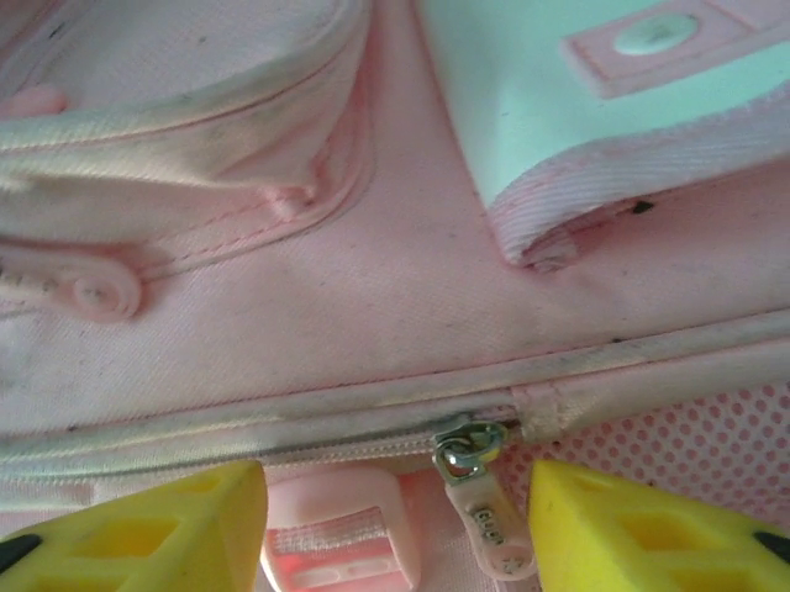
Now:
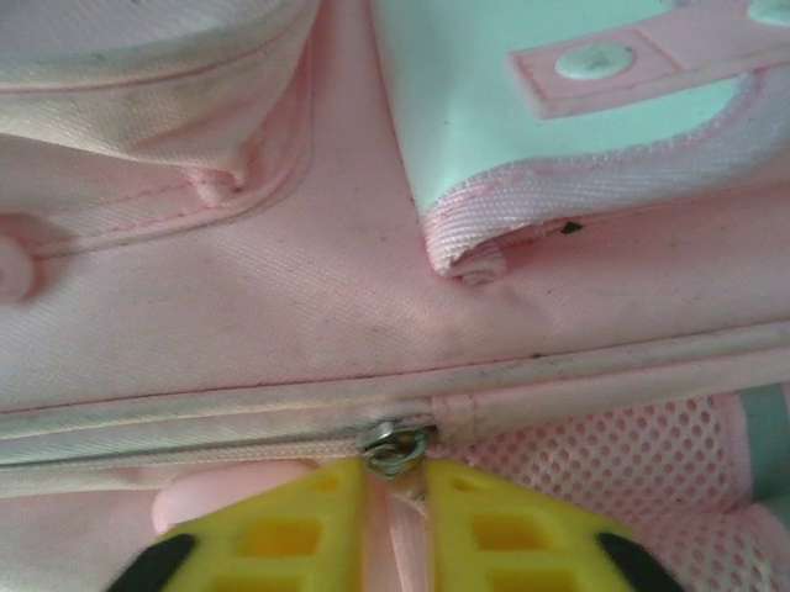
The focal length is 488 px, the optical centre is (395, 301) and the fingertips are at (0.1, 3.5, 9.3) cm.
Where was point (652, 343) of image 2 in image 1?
[744, 319]
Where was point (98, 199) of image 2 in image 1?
[189, 224]
